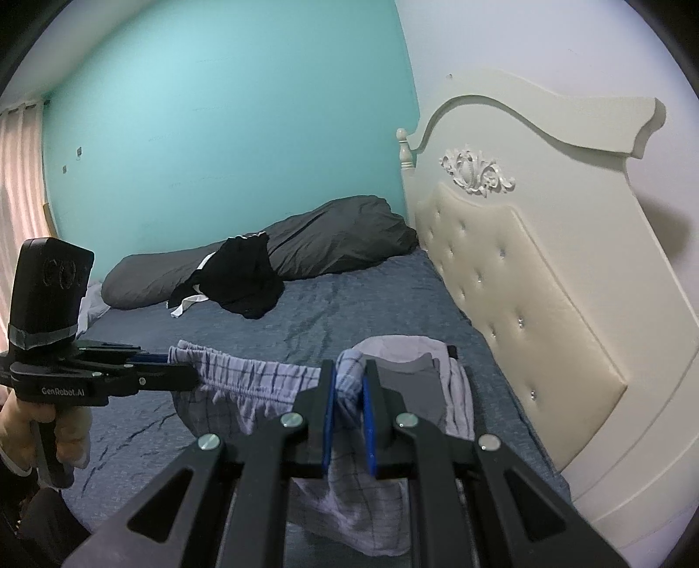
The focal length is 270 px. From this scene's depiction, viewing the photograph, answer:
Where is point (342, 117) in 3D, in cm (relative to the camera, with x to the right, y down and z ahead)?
(-2.2, -87.6, 107.4)

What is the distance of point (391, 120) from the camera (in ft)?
3.526

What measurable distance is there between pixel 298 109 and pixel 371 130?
0.376 meters

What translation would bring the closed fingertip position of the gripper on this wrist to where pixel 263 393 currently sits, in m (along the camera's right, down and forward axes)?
(-0.048, 0.015, 0.010)

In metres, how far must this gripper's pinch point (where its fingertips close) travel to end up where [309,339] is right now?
0.682

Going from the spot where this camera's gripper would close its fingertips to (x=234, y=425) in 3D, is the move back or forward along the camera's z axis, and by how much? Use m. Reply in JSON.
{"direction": "forward", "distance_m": 0.032}

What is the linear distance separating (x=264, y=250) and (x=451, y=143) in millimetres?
860

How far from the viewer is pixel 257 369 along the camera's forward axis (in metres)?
0.151

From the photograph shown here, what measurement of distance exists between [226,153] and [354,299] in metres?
1.017

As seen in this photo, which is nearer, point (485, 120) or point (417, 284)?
point (485, 120)

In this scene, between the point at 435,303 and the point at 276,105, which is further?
the point at 276,105

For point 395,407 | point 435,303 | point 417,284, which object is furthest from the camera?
point 417,284

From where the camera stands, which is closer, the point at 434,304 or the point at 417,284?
the point at 434,304

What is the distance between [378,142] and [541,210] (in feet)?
3.405

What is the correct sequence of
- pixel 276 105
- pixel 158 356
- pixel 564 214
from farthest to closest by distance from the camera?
pixel 276 105, pixel 564 214, pixel 158 356

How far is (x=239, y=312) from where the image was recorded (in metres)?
1.004

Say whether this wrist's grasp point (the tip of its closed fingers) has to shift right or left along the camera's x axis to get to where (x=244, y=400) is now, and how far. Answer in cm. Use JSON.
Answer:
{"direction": "left", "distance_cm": 6.2}

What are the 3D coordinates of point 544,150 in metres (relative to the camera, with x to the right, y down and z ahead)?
(0.282, -0.214, 0.261)

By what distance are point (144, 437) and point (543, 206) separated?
1.005 meters

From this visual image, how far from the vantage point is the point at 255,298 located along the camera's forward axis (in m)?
1.041

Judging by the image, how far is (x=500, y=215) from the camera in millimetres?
439

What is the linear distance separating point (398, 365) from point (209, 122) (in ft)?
4.784

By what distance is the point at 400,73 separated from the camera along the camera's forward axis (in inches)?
37.13

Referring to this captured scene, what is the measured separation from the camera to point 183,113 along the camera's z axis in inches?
39.66

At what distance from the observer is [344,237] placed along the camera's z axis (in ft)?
3.478

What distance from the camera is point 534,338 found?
0.375 metres

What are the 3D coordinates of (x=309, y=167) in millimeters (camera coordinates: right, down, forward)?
(-185, -649, 1201)
